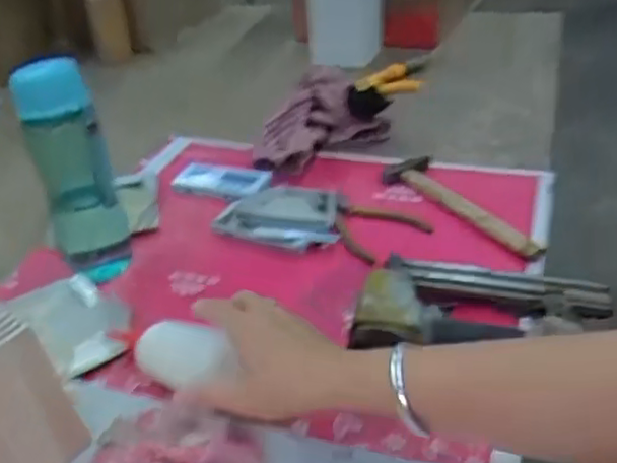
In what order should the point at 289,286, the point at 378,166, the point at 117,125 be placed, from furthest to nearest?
1. the point at 117,125
2. the point at 378,166
3. the point at 289,286

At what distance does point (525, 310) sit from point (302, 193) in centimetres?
33.1

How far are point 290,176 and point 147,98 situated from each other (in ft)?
2.517

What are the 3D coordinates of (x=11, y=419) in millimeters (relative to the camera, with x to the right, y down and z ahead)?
(-212, 134, 480)

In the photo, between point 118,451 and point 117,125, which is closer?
point 118,451

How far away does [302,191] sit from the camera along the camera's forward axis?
0.858m

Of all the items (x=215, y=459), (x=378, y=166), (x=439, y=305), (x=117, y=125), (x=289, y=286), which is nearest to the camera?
(x=215, y=459)

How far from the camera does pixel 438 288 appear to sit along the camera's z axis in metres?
0.644

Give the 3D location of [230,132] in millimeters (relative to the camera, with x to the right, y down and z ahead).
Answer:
(-187, -239, 1630)

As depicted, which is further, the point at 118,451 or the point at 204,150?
the point at 204,150

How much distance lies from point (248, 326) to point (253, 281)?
23.1cm

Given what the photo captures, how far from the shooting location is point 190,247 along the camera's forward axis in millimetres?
776

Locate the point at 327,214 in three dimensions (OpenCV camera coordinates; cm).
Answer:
(2.3, -2.0, 81.8)

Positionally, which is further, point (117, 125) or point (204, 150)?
point (117, 125)

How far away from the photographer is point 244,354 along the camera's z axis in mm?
503

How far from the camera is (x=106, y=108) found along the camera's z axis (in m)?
1.598

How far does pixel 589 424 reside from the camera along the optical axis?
373 mm

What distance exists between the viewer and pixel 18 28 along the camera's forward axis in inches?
47.68

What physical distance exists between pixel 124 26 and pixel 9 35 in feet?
0.736

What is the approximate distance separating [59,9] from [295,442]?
1085 millimetres

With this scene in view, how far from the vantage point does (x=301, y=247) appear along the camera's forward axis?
757 millimetres

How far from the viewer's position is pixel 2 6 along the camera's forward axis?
1155 millimetres

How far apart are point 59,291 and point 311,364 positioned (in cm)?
36.0
